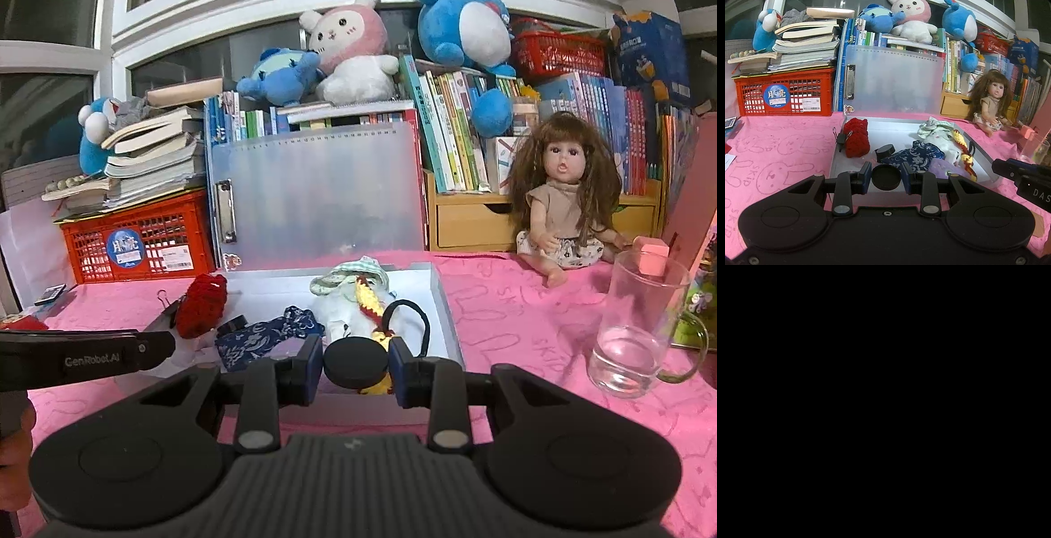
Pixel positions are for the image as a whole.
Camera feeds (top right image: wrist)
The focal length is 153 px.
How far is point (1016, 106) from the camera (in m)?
0.599
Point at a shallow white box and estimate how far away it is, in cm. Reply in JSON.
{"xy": [894, 133], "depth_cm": 36.9}
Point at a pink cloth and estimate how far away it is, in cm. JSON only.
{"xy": [776, 155], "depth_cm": 24.3}
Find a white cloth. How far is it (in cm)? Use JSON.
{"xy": [941, 141], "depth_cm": 29.2}
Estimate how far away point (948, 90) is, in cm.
58.1
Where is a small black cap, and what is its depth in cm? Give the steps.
Location: (885, 151)
Endpoints: (876, 157), (894, 148)
Apparent size = √((894 − 876)² + (157 − 148)²) = 20 px
Physical size ≈ 3.5 cm
Distance = focal length × physical size / apparent size = 153 × 3.5 / 20 = 26.8 cm
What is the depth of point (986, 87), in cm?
46.8
